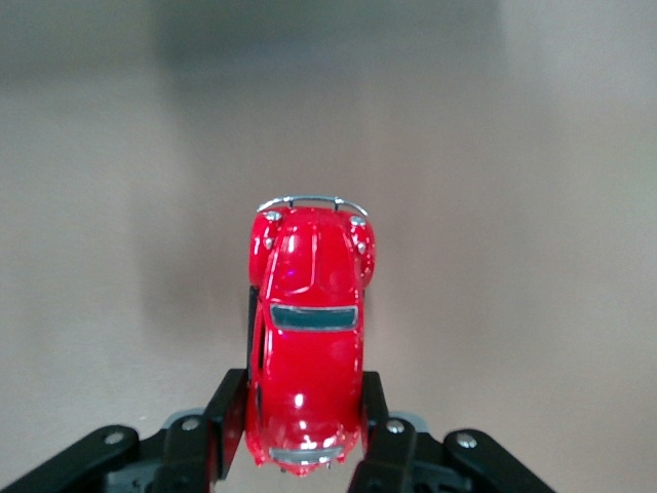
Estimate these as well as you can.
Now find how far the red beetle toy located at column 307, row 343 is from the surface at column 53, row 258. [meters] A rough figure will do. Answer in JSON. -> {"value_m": 0.15}
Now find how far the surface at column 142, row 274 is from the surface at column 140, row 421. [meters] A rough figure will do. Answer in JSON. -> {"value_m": 0.08}
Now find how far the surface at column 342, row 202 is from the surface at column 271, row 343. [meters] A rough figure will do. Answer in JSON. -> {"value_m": 0.10}
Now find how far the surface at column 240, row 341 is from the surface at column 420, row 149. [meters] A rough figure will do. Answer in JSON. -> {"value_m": 0.15}
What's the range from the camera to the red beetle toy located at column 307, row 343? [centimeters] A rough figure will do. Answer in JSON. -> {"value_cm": 13}
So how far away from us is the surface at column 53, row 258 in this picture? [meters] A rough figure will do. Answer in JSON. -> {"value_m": 0.20}
